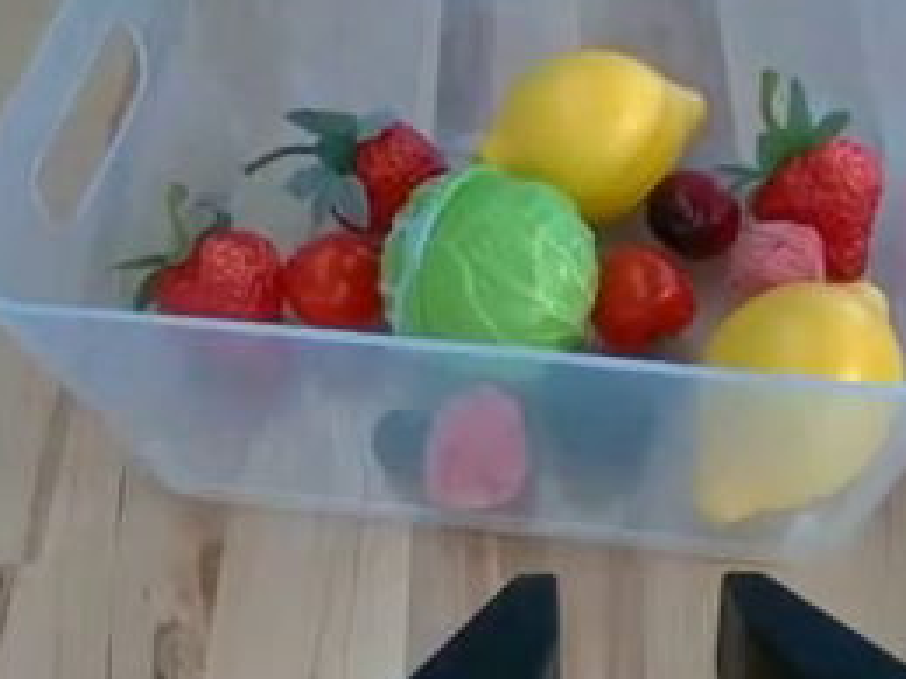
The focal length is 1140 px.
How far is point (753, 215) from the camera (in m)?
0.30
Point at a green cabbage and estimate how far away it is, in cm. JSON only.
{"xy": [494, 257], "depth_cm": 25.4}
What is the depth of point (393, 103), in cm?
33.8
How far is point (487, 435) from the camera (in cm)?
23.2
